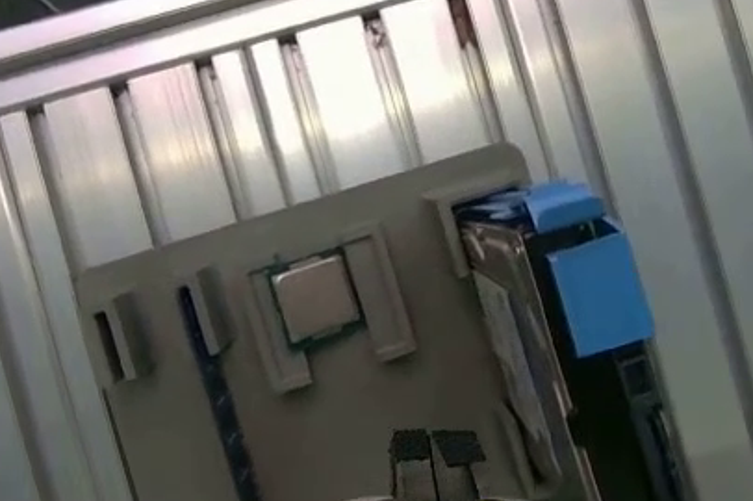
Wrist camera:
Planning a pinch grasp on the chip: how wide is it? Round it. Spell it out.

three centimetres

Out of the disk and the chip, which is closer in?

the disk

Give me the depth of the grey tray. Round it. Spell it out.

thirty-three centimetres

